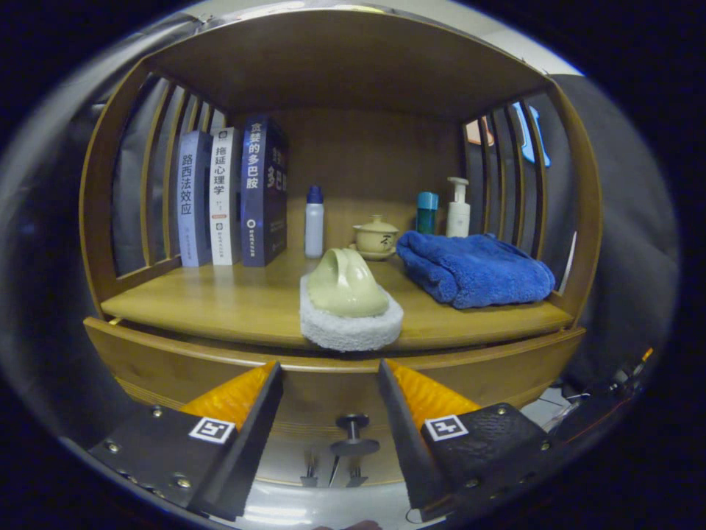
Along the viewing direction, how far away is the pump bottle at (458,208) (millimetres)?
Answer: 415
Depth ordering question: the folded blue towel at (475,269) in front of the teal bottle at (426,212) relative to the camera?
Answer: yes
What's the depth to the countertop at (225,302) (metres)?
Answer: 0.202
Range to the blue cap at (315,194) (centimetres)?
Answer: 38.5
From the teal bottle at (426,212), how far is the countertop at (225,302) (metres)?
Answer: 0.358
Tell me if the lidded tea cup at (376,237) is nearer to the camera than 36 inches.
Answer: yes
